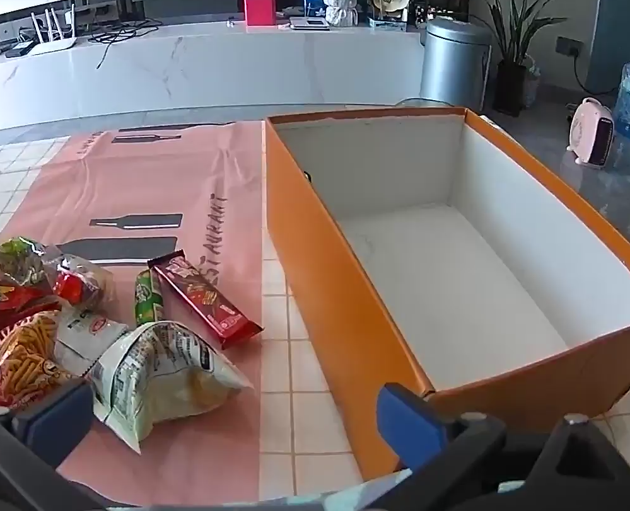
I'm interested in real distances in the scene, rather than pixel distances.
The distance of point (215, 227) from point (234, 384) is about 0.2 metres.
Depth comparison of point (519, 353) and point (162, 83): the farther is point (162, 83).
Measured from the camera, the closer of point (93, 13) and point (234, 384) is point (234, 384).
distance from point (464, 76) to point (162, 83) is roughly 1.2 metres
